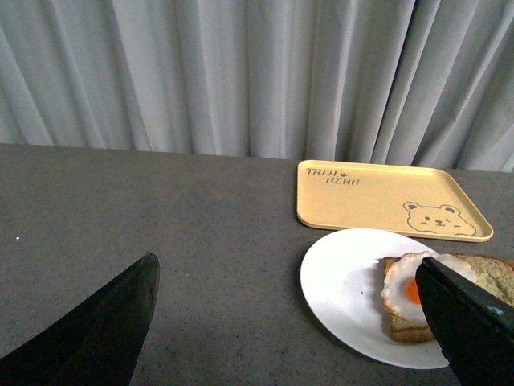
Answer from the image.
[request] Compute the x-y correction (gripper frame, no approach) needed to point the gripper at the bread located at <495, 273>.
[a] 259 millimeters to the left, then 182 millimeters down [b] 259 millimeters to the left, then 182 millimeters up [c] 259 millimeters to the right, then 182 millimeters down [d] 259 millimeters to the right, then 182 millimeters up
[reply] [c] 259 millimeters to the right, then 182 millimeters down
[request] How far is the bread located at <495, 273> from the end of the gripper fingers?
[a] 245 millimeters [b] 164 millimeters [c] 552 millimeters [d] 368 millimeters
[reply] [d] 368 millimeters
